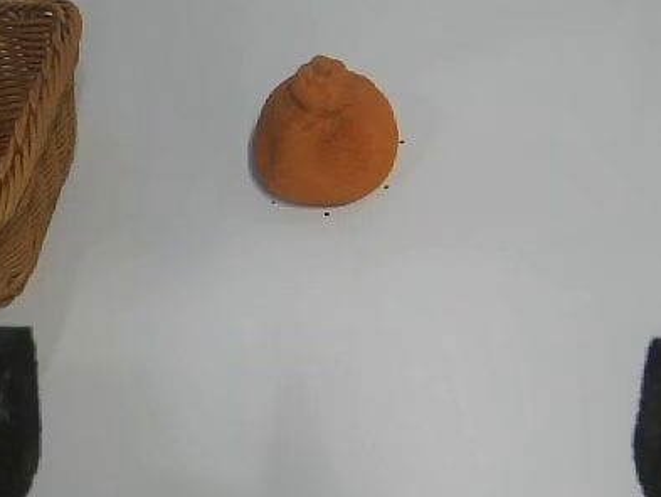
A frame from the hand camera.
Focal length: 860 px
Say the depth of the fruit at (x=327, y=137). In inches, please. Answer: Its depth is about 18.1 in.
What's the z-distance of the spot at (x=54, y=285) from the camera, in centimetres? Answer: Somewhere near 46.4 cm.
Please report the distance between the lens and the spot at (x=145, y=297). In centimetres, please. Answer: Roughly 45.2 cm from the viewpoint.
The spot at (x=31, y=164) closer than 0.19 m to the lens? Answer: no
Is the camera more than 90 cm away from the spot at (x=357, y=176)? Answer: no
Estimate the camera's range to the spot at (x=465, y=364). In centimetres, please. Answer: About 40.6 cm from the camera.
